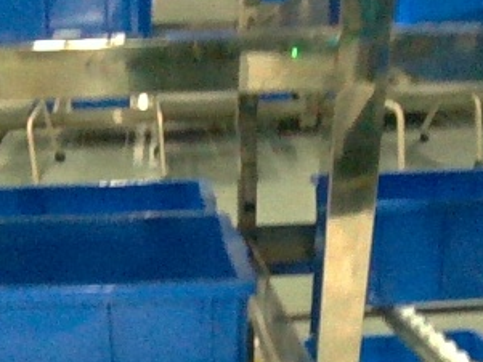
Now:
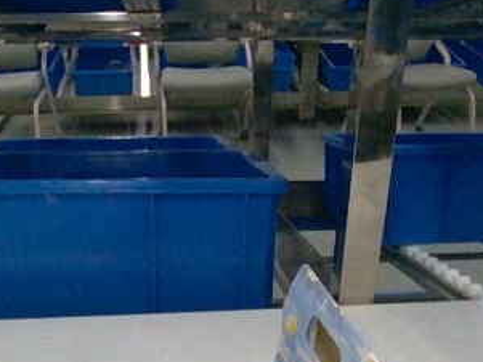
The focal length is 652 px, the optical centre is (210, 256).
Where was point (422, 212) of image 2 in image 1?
[417, 270]
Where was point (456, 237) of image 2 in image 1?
[455, 295]
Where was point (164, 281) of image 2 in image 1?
out of view
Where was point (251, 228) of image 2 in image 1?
[217, 332]
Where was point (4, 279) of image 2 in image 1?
out of view
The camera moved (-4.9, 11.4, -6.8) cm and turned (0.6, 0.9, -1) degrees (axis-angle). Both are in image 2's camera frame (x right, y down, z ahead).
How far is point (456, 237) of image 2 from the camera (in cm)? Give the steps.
In image 1: (455, 295)
Lens distortion: small
Without the rotation = (455, 295) rotated by (-0.6, -0.9, 1) degrees = (443, 306)
Disparity in y = 306 - 237 = 69 px
Pixels from centre = 306 - 256 = 50 px
Depth = (focal length × move down - pixels from centre × move ahead) / disparity = (652 × 11.4 - 50 × (-6.8)) / 69 = (7432.8 - (-340)) / 69 = 7772.8 / 69 = 112.6 cm
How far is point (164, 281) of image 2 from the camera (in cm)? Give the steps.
In image 1: out of view, so can't triangulate
Depth by eye ≈ 72.4 cm
